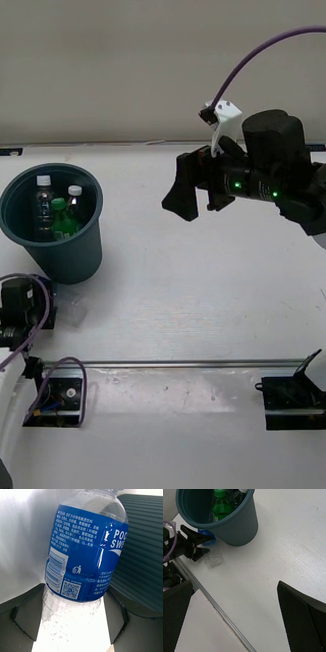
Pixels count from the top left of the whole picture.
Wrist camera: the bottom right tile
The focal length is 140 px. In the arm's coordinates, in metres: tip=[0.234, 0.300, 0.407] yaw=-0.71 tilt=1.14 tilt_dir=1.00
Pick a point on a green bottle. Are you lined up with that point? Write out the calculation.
Green bottle: at (219, 508)
Spot straight below the gripper: (270, 595)
Offset right in the picture ≈ -0.117 m
Offset up in the picture ≈ 0.244 m
Picture right, in the arm's axes = (cos(yaw), sin(yaw)) = (cos(-0.71), sin(-0.71)) = (0.758, -0.652)
Picture up, in the arm's axes = (-sin(yaw), cos(yaw)) = (0.652, 0.758)
Move = offset right · picture right + offset up · picture up = -0.117 · (0.758, -0.652) + 0.244 · (0.652, 0.758) = (0.070, 0.261) m
New position = tip + move = (0.234, 0.300) + (0.070, 0.261) = (0.304, 0.561) m
Length of the move = √(0.070² + 0.261²) = 0.270 m
Lined up (within 0.02 m)? 0.270 ≥ 0.02, so no
